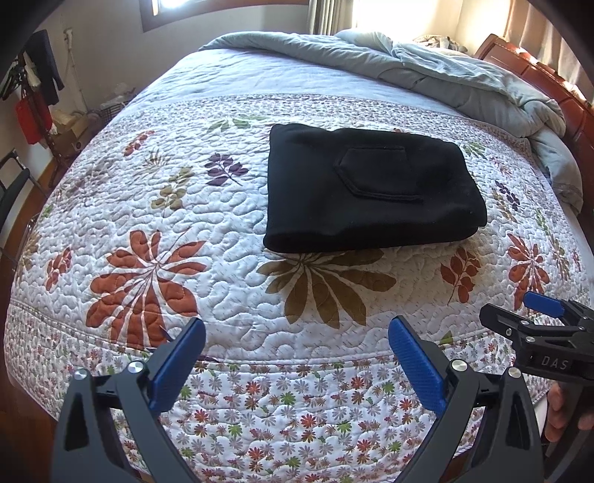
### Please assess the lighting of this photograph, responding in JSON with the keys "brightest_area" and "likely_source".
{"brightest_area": "top of the image, around the windows", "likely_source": "daylight"}

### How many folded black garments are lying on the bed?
One garment

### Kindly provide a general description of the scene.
The photograph shows a bedroom in which a bed is covered with a white quilt bearing a leaf and flower pattern, with a folded black garment resting upon it. A pale blanket is bunched up near the wooden headboard, and daylight enters from behind the curtains. Dark gripper jaws with blue pads extend into the lower part of the view.

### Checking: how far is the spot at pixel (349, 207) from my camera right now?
23.2 centimeters

